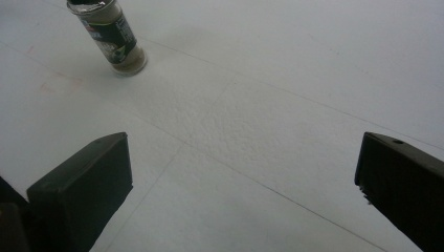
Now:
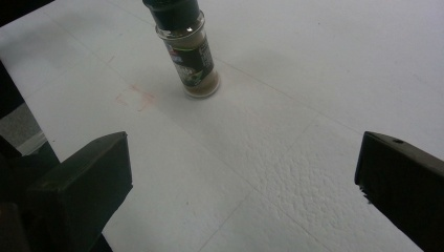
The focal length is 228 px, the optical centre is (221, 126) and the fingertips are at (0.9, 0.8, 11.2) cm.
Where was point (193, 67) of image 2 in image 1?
[114, 42]
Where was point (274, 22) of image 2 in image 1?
[194, 1]
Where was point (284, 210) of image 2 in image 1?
[211, 155]
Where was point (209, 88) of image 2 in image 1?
[137, 64]
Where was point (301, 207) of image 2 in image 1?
[225, 150]
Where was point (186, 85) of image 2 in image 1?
[113, 63]
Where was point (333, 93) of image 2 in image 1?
[247, 56]
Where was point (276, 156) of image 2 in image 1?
[202, 114]
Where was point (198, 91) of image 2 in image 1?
[126, 68]
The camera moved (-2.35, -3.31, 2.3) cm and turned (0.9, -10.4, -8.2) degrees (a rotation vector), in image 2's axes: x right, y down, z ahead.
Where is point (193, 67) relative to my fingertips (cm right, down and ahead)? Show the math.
Match in image 1: (114, 42)
Lens distortion: small
Without the rotation = (114, 42) rotated by (-0.9, 10.4, 8.2) degrees = (173, 40)
Parallax in y = 40 − 67 = -27 px
Pixels from centre = 40 − 126 = -86 px
Depth = (focal length × move down − pixels from centre × move ahead) ÷ parallax = (228 × (-3.31) − (-86) × 2.3) ÷ (-27) = (-754.68 − (-197.8)) ÷ (-27) = -556.88 ÷ (-27) = 20.6 cm
Right of the camera = (x − centre x) × depth ÷ focal length = (193 − 221) × 20.6 ÷ 228 = -2.5 cm
Down from the camera = (y − centre y) × depth ÷ focal length = (67 − 126) × 20.6 ÷ 228 = -5.3 cm
From the fingertips = (right, down, depth) − fingertips = (-2.5, -5.3, 20.6) − (0.9, 0.8, 11.2) = (-3.4, -6.1, 9.4) cm
Would closing now pinch that exact spot? no
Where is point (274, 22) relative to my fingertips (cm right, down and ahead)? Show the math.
Match in image 1: (194, 1)
Lens distortion: small
Without the rotation = (194, 1) rotated by (-0.9, 10.4, 8.2) degrees = (253, 6)
Parallax in x = 253 − 274 = -21 px
Pixels from centre = 253 − 221 = 32 px
Depth = (focal length × move right − pixels from centre × move ahead) ÷ parallax = (228 × (-2.35) − 32 × 2.3) ÷ (-21) = (-535.8 − 73.6) ÷ (-21) = -609.4 ÷ (-21) = 29.0 cm
Right of the camera ≈ 6.9 cm
Down from the camera ≈ -13.3 cm
From the fingertips = (right, down, depth) − fingertips = (6.9, -13.3, 29.0) − (0.9, 0.8, 11.2) = (6.0, -14.1, 17.8) cm
Would closing now pinch that exact spot? no
